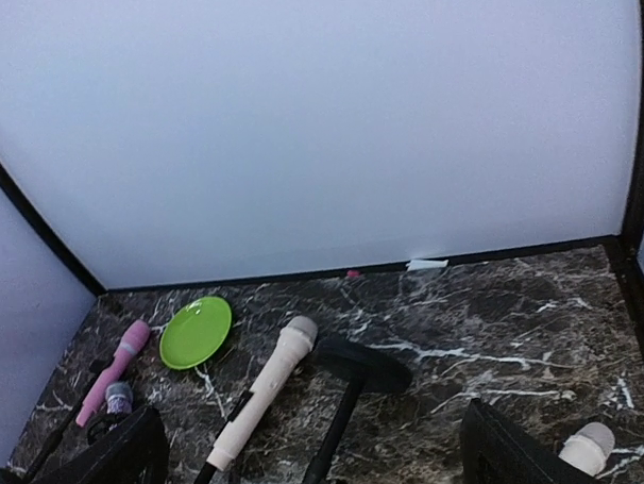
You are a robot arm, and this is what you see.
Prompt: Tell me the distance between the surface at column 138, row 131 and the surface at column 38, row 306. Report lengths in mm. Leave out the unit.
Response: 578

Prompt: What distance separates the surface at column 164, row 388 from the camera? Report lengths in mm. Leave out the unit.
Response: 531

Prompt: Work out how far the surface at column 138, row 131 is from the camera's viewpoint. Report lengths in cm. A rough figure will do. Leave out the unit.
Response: 51

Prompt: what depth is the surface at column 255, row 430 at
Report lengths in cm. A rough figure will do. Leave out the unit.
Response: 43

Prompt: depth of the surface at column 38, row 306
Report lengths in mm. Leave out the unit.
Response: 714

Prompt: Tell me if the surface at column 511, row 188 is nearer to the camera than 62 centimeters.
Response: Yes

